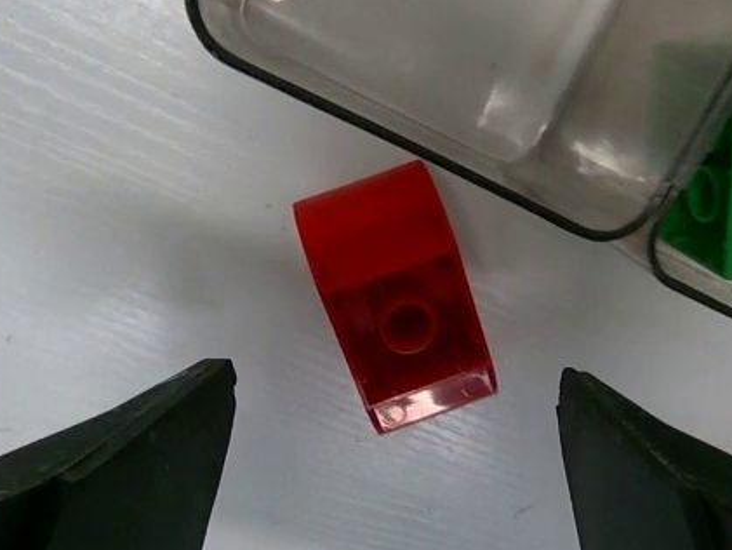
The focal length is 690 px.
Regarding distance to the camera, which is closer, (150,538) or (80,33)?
(150,538)

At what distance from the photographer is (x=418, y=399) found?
0.523ft

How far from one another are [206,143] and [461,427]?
10.0 cm

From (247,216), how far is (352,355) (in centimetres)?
4.1

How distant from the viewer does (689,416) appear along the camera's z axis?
194 millimetres

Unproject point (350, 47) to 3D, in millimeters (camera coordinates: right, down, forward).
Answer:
(-3, -50, 154)

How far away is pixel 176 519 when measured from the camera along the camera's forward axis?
0.388 ft

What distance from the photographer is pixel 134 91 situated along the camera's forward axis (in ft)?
0.502

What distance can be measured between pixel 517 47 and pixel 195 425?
108 millimetres

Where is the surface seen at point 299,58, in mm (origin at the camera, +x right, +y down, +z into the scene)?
(-14, -47, 154)

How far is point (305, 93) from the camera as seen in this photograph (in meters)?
0.156

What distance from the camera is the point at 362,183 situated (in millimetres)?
158

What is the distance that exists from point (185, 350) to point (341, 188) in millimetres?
57

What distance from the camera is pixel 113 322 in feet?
0.556

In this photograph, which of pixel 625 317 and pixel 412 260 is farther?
pixel 625 317

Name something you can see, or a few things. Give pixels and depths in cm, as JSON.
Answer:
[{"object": "containers", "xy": [419, 21], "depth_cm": 15.3}, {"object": "loose red brick", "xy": [393, 300], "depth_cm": 15.2}]

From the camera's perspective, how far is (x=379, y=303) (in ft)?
0.498
